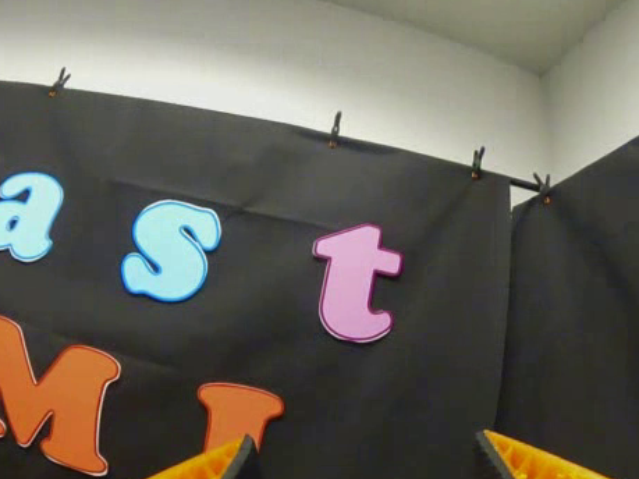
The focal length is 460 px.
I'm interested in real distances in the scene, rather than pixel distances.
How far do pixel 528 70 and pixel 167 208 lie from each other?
7.156ft

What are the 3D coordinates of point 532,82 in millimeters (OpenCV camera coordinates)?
(1114, -979, 2145)

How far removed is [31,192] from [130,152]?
238mm

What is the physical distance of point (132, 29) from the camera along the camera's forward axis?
1.713m

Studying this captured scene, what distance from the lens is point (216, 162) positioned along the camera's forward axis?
943 mm

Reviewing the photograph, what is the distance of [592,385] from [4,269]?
1164mm

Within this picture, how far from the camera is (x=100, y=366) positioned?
73.0 centimetres

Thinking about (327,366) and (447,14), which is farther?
(447,14)

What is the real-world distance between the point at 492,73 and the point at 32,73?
214.7 cm

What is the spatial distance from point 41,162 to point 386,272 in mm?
801

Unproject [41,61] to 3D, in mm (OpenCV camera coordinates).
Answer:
(-1212, -894, 1583)

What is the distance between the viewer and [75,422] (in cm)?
68.7

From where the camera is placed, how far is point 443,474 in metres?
0.777

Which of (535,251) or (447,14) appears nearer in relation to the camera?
(535,251)

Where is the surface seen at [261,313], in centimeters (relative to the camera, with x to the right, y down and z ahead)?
(-10.8, 15.3, 83.0)

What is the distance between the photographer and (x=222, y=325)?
805 mm

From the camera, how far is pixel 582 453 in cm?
65.5

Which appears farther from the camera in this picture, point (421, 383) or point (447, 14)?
point (447, 14)

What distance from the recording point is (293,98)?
176.6cm

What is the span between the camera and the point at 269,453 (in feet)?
2.505

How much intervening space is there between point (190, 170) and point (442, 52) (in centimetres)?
165.2
